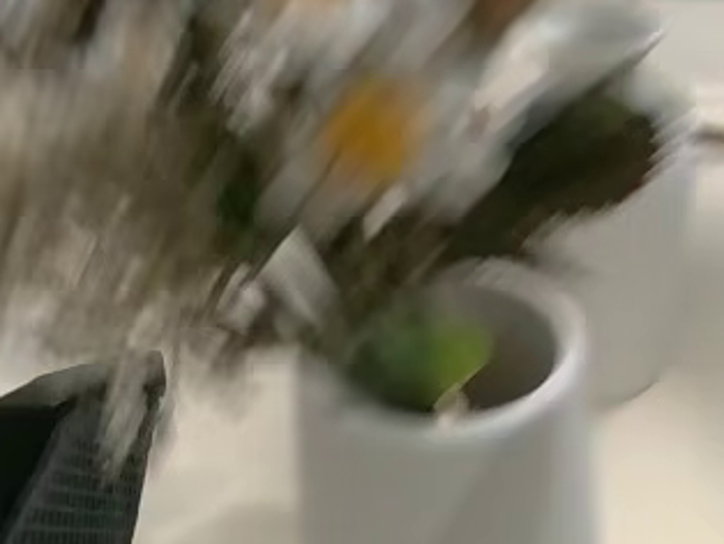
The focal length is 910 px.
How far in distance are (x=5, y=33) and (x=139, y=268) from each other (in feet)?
0.085

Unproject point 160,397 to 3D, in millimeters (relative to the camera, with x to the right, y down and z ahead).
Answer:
(-22, 14, 101)

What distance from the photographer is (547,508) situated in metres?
0.187

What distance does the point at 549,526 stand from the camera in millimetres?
188

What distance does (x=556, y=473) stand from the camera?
18.6 cm

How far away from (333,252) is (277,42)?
2.3 centimetres

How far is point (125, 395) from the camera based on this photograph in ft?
0.294

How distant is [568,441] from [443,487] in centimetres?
3.0

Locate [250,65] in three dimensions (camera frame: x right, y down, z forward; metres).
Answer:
(-0.011, -0.021, 0.095)

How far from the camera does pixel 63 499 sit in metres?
0.075

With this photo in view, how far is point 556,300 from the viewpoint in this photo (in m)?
0.198

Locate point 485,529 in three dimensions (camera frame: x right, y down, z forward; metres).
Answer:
(0.025, 0.052, 0.181)

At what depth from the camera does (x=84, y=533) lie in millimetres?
78

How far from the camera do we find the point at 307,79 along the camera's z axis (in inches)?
3.83

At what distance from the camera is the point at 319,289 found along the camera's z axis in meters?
0.104
